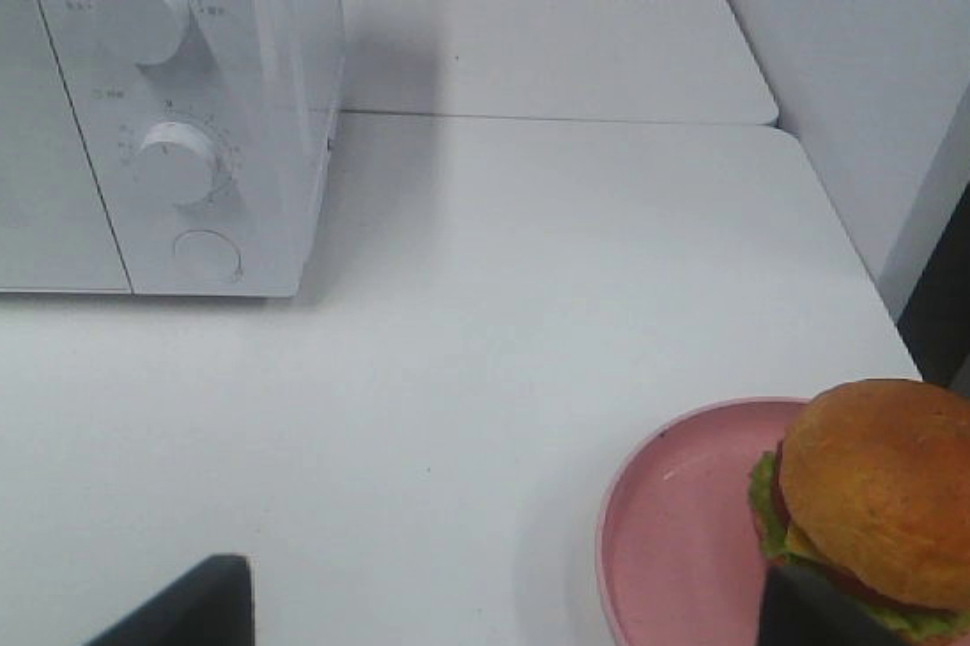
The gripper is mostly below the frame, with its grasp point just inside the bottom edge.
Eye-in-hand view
[request] What's the straight-line gap from fingertip to the burger at [908, 491]?
A. 11.7 cm
B. 24.3 cm
[reply] B
[request] Would moving the gripper 50 cm in its pointing direction leave it still before the pink dish at [678, 554]?
A. Yes
B. No
[reply] B
[request] is the pink dish at [678, 554] more right than the gripper fingers
A. Yes
B. No
[reply] A
